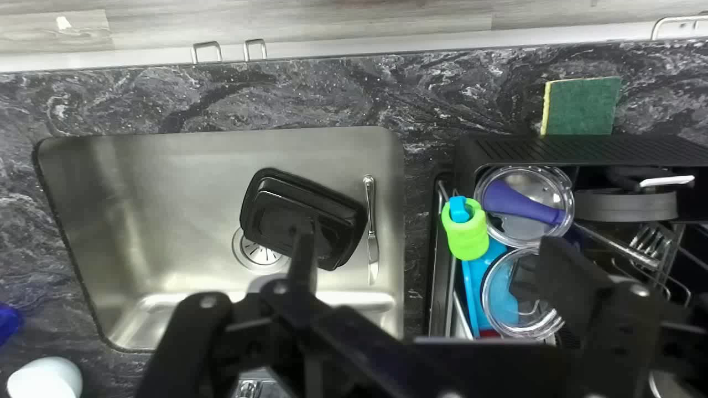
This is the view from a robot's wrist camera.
(1) How much more remote from the camera is the spot at [32, 63] than the green-topped bottle at [467, 237]? [inches] Tell me briefly.
Solution: My estimate is 7.9 inches.
(2) How much more remote from the camera is the spot at [38, 153] than the spot at [511, 282]? [inches] Tell me briefly.
Solution: My estimate is 9.1 inches.
(3) How much more remote from the camera is the knife at [372, 232] than the spot at [597, 34]? [inches] Tell me briefly.
Solution: My estimate is 10.0 inches.
